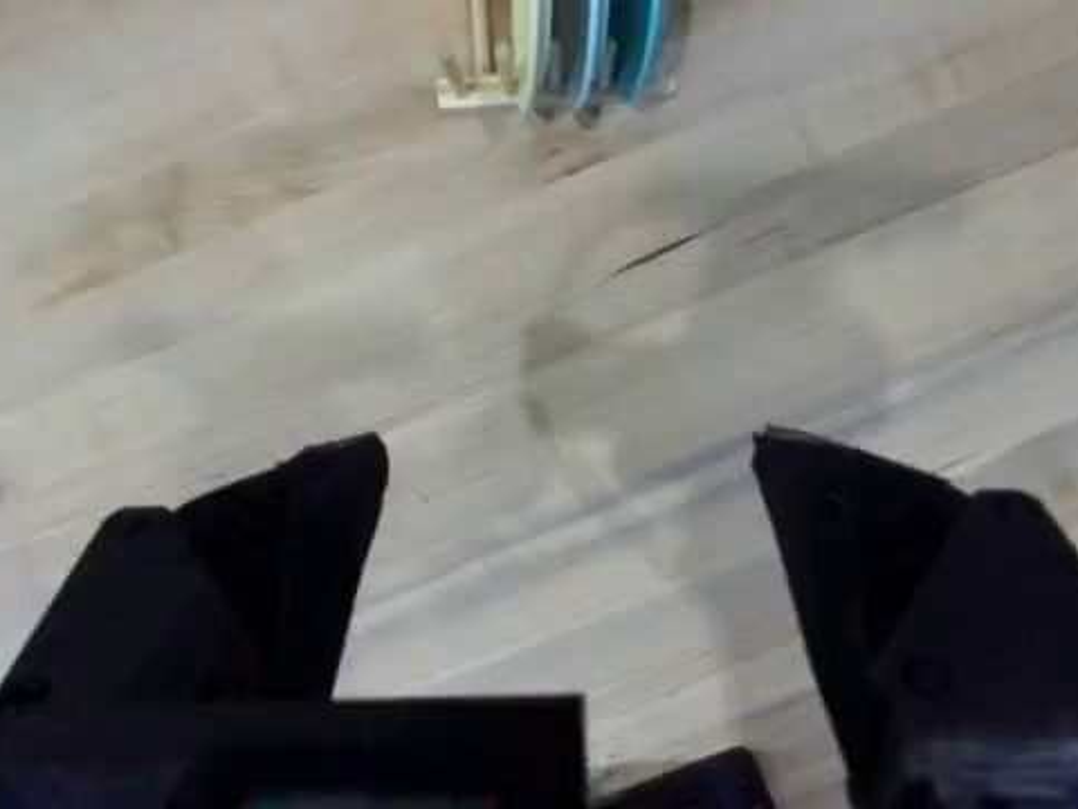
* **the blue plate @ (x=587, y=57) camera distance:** 36 centimeters.
